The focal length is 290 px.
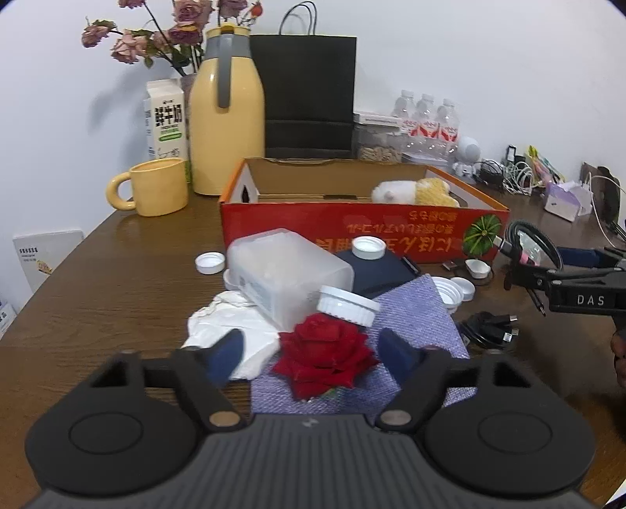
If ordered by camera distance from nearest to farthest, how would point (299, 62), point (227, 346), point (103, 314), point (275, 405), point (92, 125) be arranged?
point (227, 346), point (275, 405), point (103, 314), point (299, 62), point (92, 125)

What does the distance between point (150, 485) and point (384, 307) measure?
6.87 inches

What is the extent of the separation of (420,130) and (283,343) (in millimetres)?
680

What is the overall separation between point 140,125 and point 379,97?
2.044 ft

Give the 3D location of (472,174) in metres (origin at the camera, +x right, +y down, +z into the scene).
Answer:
(0.468, -0.253, 0.724)

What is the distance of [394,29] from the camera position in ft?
1.794

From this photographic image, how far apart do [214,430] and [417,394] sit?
0.170ft

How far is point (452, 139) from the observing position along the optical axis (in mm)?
660

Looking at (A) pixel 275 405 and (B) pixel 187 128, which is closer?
(A) pixel 275 405

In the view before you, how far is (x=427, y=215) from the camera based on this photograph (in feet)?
0.895

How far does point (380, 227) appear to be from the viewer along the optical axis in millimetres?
274

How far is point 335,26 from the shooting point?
0.542 meters

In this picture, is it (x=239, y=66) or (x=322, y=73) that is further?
(x=322, y=73)

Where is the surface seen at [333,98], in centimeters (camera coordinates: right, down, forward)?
(4.7, -34.0, 54.1)

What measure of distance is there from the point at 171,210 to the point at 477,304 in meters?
0.431

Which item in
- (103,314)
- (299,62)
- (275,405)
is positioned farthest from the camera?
(299,62)

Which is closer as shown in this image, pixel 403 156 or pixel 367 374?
pixel 367 374

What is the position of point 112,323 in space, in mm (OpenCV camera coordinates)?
(-170, 53, 205)

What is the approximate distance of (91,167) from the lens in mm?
633

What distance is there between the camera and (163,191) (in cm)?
39.4

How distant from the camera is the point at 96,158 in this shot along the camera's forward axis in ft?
2.045

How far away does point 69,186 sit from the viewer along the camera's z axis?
2.116 ft

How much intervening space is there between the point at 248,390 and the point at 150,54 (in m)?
0.608
